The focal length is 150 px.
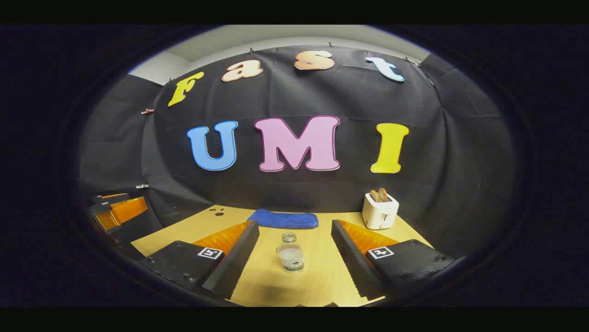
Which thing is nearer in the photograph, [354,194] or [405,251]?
[405,251]

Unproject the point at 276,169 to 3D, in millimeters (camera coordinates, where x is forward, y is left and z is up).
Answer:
(760, 71, 64)

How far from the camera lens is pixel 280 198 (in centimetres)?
80.6

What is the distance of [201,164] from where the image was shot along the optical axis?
0.79 meters

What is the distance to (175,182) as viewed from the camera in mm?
746

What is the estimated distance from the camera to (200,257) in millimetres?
67

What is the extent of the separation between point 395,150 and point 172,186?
1.31 meters

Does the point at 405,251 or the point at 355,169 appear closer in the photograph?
the point at 405,251

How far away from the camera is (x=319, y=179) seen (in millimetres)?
744

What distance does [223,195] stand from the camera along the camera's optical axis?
848 millimetres

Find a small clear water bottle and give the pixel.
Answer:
(291, 253)

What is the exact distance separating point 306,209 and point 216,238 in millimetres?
724

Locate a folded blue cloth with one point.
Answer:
(283, 219)

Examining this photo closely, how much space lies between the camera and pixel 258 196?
0.82 metres

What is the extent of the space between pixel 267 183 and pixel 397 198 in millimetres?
744

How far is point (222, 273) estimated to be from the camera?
0.06 meters

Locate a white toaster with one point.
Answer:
(380, 210)

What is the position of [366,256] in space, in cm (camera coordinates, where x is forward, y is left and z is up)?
(7.8, -4.9, -5.6)

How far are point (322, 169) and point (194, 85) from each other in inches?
41.08
